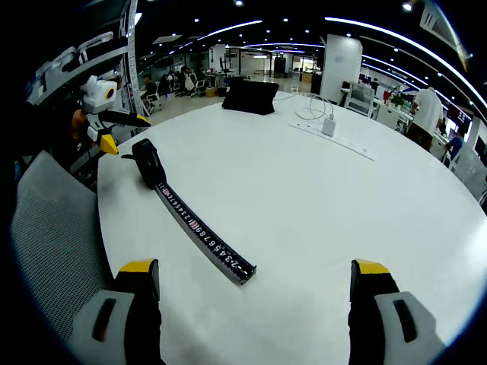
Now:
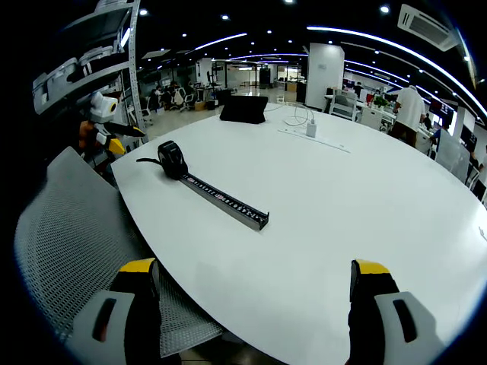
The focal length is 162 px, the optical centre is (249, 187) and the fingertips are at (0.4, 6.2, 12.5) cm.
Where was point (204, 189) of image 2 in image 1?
[177, 210]
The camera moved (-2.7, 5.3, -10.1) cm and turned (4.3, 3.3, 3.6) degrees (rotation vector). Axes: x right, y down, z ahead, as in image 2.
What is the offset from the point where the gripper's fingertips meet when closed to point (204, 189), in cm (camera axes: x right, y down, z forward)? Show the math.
Match in image 1: (177, 210)
Lens distortion: small
With the camera's turn undone = (177, 210) rotated by (-4.3, -3.3, -3.6) degrees = (166, 228)
Shift in y = 228 - 189 = 39 px
Pixels from centre = 228 - 187 = 41 px
Depth = (focal length × move down - pixels from centre × move ahead) / shift = (162 × 5.3 - 41 × (-10.1)) / 39 = (858.6 - (-414.1)) / 39 = 1272.7 / 39 = 32.6 cm
Right of the camera ≈ -9.4 cm
Down from the camera ≈ 0.5 cm
From the fingertips = (right, down, depth) - fingertips = (-9.4, 0.5, 32.6) - (0.4, 6.2, 12.5) = (-9.8, -5.7, 20.1) cm
Between the fingers? no
